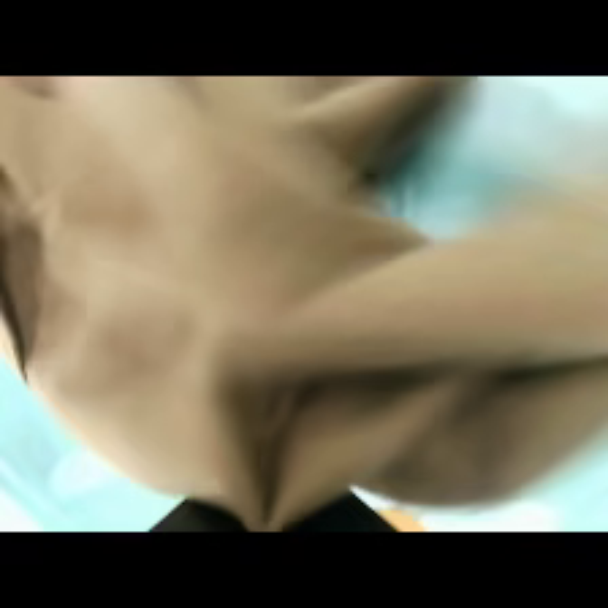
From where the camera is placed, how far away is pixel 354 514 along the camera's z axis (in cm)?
13.8
